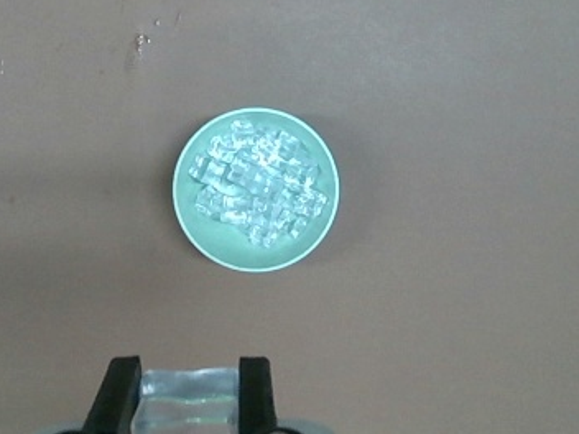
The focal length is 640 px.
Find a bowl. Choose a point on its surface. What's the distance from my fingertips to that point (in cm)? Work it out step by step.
Where the fingertips would meet: at (188, 392), depth ≈ 16.4 cm
Bowl: at (193, 222), depth ≈ 54.2 cm
Forward = object depth - fingertip depth = 54.2 - 16.4 = 37.8 cm
Right of the fingertips ≈ -2.1 cm
Down from the fingertips ≈ -0.7 cm
Total distance = sqrt(forward^2 + right^2 + down^2) = sqrt(37.8^2 + (-2.1)^2 + (-0.7)^2) = 37.9 cm
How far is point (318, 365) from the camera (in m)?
0.585
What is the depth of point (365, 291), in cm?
57.6
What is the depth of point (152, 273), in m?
0.579
